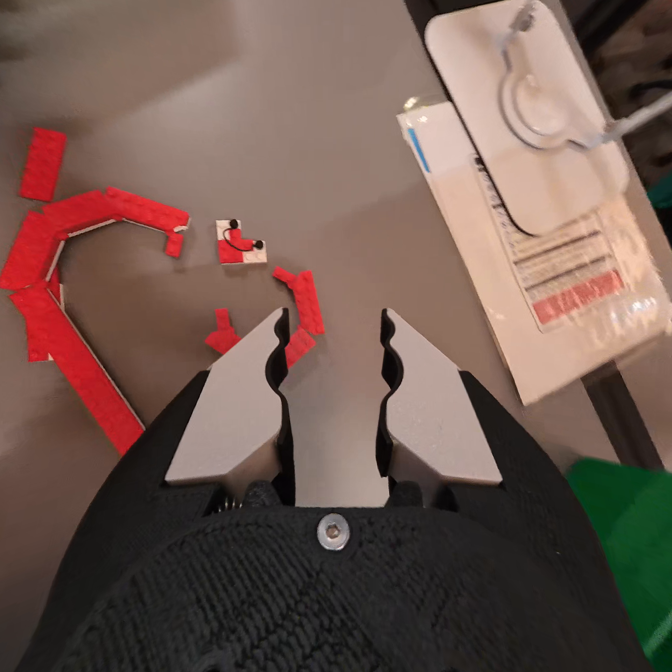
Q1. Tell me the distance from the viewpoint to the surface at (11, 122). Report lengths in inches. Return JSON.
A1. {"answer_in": 7.2}

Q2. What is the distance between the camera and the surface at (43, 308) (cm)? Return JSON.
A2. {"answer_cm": 16.5}

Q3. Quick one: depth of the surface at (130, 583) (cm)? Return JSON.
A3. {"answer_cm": 4.4}

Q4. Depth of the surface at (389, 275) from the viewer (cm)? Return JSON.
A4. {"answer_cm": 23.4}

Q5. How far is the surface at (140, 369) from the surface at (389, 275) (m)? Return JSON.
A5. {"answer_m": 0.194}

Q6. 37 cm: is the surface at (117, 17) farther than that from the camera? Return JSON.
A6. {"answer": false}

